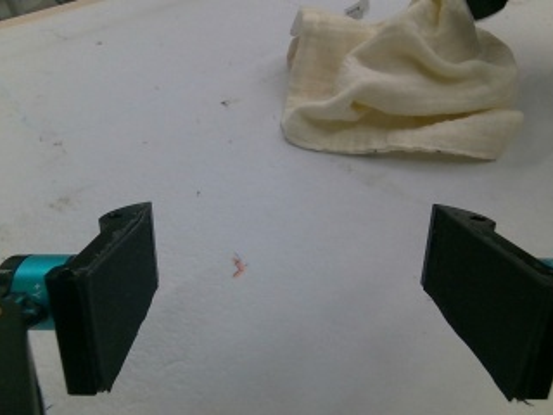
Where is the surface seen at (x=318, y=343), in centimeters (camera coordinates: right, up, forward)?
(1.7, -5.6, 15.6)

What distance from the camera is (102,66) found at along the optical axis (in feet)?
0.99

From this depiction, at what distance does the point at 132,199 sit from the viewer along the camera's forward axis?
0.20 m

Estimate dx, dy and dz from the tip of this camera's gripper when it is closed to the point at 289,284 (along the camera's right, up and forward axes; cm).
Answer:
(0.3, -2.8, 6.0)

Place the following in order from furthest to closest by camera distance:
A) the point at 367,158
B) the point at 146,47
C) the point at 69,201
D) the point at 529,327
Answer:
1. the point at 146,47
2. the point at 367,158
3. the point at 69,201
4. the point at 529,327

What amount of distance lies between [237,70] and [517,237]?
0.22 metres

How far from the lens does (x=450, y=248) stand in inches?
3.70

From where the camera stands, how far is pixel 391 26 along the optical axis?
0.804 feet

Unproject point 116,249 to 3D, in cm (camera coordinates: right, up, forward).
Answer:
(-3.3, -0.9, 7.6)

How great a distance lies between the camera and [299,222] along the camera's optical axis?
19.8 cm

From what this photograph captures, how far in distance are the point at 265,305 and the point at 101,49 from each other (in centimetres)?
28.3

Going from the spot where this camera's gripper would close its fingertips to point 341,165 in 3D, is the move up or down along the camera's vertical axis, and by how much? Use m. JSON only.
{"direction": "up", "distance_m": 0.033}

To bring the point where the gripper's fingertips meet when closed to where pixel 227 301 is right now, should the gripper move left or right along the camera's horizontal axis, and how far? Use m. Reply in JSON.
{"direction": "left", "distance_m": 0.025}

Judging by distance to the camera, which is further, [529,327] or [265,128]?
[265,128]

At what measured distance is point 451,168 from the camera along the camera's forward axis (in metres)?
0.23

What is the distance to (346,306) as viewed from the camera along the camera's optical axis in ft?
0.55

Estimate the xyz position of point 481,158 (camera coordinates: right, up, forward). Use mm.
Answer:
(125, 30, 236)

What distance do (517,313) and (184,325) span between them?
12.4cm

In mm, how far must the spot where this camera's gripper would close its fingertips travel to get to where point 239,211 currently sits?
91

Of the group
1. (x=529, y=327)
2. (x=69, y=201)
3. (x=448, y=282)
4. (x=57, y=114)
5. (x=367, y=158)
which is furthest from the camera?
(x=57, y=114)

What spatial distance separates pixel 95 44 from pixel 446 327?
34.9cm

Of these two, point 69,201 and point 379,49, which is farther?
point 379,49

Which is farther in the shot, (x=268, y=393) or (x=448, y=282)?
(x=268, y=393)

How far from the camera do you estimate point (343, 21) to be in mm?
266

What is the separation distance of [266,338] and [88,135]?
0.18 m

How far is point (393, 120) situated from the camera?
0.25 meters

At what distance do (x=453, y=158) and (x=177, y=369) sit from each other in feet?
0.65
